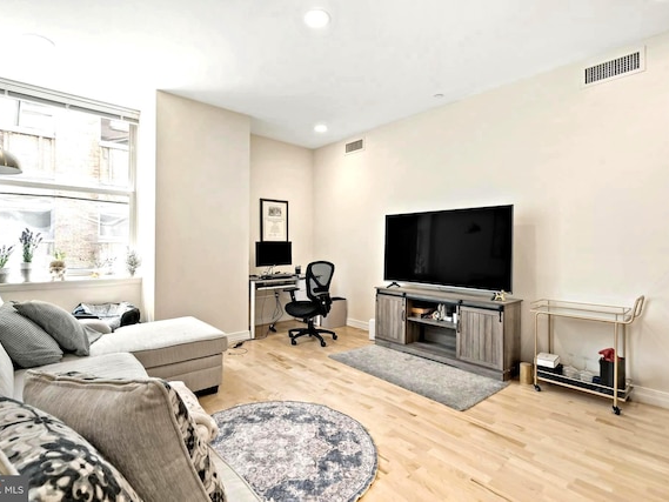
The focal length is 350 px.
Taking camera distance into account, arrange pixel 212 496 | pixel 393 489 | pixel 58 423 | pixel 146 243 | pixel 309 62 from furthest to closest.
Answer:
pixel 146 243 > pixel 309 62 > pixel 393 489 > pixel 212 496 > pixel 58 423

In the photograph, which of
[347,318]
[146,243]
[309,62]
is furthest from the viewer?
[347,318]

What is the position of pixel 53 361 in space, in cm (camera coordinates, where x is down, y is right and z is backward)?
(70, -179, -215)

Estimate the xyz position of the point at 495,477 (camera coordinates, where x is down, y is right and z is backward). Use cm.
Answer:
(123, 87, -192)

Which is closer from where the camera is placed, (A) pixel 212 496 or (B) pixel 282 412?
(A) pixel 212 496

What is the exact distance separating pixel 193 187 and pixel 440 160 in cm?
302

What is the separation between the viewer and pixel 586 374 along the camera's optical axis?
2947 millimetres

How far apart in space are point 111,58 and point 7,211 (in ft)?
6.57

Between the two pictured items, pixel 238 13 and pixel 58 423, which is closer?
pixel 58 423

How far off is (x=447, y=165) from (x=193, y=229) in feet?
10.4

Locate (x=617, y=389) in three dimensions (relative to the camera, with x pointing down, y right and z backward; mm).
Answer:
(1070, 2179, -2747)

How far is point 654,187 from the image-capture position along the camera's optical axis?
2879 millimetres

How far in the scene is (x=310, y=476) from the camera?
1869mm

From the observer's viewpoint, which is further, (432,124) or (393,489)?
(432,124)

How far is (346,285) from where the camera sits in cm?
550

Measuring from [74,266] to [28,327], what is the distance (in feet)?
6.95

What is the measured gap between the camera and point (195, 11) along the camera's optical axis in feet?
8.15

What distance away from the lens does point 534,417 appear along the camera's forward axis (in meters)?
2.61

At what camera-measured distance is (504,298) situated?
3504 millimetres

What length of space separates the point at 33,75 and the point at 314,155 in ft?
12.4

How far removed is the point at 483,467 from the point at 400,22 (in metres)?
3.07

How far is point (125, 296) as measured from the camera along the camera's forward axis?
160 inches

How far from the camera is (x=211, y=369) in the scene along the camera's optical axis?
9.37 ft
